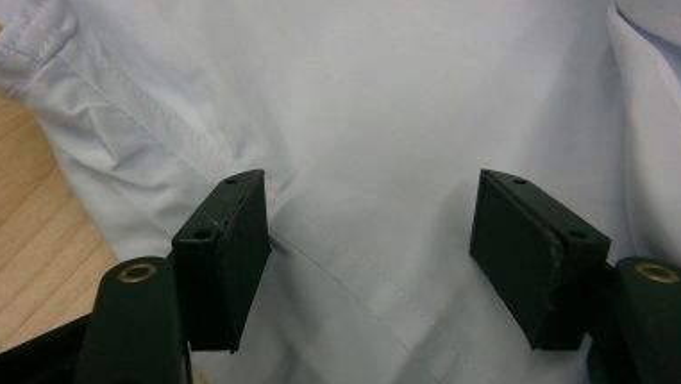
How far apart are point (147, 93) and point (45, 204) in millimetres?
44

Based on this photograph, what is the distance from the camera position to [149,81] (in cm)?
12.3

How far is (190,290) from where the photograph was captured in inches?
2.85

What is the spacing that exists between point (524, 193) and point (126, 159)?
0.098 m

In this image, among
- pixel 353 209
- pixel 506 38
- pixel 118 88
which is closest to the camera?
pixel 353 209

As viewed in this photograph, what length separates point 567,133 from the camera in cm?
11.8

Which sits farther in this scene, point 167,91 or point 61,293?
point 167,91

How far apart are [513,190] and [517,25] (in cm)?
8.8

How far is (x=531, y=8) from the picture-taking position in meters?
0.149

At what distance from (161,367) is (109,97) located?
0.097 m

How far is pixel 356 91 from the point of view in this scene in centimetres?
12.0

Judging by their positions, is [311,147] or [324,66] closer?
[311,147]

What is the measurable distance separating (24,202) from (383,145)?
10.6 cm

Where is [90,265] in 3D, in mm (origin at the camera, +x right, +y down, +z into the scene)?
(-68, 20, 104)

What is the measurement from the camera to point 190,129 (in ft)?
0.365

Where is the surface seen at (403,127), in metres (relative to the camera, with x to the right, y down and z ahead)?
(0.018, -0.019, 0.112)

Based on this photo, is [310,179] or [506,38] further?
[506,38]

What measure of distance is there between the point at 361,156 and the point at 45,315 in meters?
0.092

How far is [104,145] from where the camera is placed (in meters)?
0.103

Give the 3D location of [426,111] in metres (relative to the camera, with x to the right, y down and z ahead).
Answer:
(0.026, -0.024, 0.117)

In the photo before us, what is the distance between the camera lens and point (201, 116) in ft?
0.379

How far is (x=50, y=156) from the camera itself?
0.373 ft

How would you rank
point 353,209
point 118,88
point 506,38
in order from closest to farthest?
point 353,209
point 118,88
point 506,38
